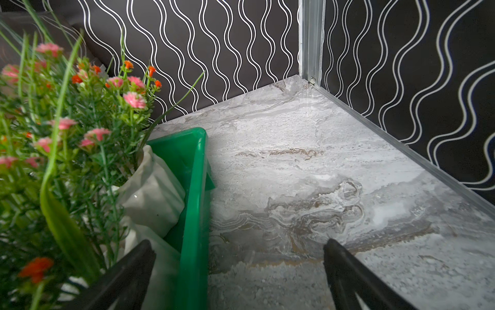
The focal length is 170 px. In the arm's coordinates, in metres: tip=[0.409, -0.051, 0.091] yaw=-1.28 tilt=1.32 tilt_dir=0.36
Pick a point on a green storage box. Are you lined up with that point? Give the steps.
Green storage box: at (181, 147)
Where the gripper would land if lowered vertically: (263, 291)
Error right in the image ~ -0.093 m
Error up in the image ~ 0.143 m
Image right, in the arm's axes = (cos(yaw), sin(yaw)) = (cos(-1.28), sin(-1.28)) = (0.287, -0.958)
Image up, in the arm's axes = (-sin(yaw), cos(yaw)) = (0.958, 0.287)
Move = error right * image right + error up * image up = -0.093 * (0.287, -0.958) + 0.143 * (0.958, 0.287) = (0.110, 0.130) m
Goal = tip + move = (0.409, -0.051) + (0.110, 0.130) = (0.519, 0.079) m
Distance to move = sqrt(0.110**2 + 0.130**2) = 0.170 m
Lined up (within 0.02 m)? 0.170 >= 0.02, so no
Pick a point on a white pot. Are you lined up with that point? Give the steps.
White pot: at (152, 196)
Where the gripper would land if lowered vertically: (263, 291)
Error right in the image ~ -0.096 m
Error up in the image ~ 0.063 m
Image right, in the arm's axes = (cos(yaw), sin(yaw)) = (cos(-1.28), sin(-1.28)) = (0.287, -0.958)
Image up, in the arm's axes = (-sin(yaw), cos(yaw)) = (0.958, 0.287)
Move = error right * image right + error up * image up = -0.096 * (0.287, -0.958) + 0.063 * (0.958, 0.287) = (0.033, 0.110) m
Goal = tip + move = (0.409, -0.051) + (0.033, 0.110) = (0.442, 0.059) m
Distance to move = sqrt(0.033**2 + 0.110**2) = 0.115 m
Lined up (within 0.02 m)? 0.115 >= 0.02, so no
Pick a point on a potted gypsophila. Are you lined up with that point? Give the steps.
Potted gypsophila: at (91, 195)
Where the gripper would land if lowered vertically: (263, 291)
Error right in the image ~ -0.075 m
Error up in the image ~ 0.017 m
Image right, in the arm's axes = (cos(yaw), sin(yaw)) = (cos(-1.28), sin(-1.28)) = (0.287, -0.958)
Image up, in the arm's axes = (-sin(yaw), cos(yaw)) = (0.958, 0.287)
Move = error right * image right + error up * image up = -0.075 * (0.287, -0.958) + 0.017 * (0.958, 0.287) = (-0.005, 0.077) m
Goal = tip + move = (0.409, -0.051) + (-0.005, 0.077) = (0.404, 0.026) m
Distance to move = sqrt((-0.005)**2 + 0.077**2) = 0.077 m
Lined up (within 0.02 m)? 0.077 >= 0.02, so no
